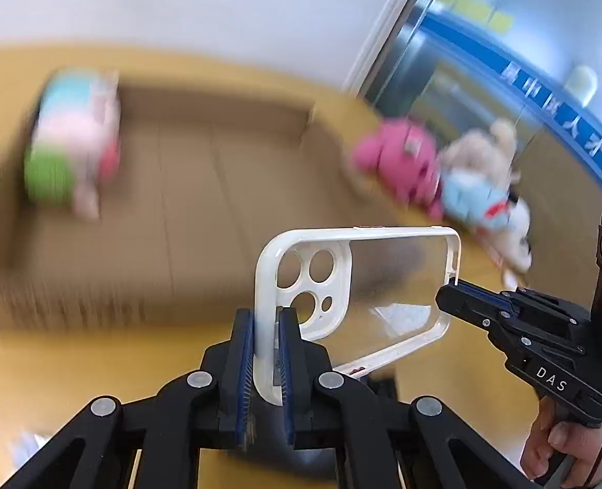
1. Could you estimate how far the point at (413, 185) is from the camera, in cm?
56.3 centimeters
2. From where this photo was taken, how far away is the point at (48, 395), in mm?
165 millimeters
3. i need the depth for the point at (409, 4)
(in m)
0.817 meters
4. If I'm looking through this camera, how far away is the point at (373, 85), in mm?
1040 millimeters
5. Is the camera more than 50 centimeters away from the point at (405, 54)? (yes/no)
yes
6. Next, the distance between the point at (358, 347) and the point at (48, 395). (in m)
0.228 meters
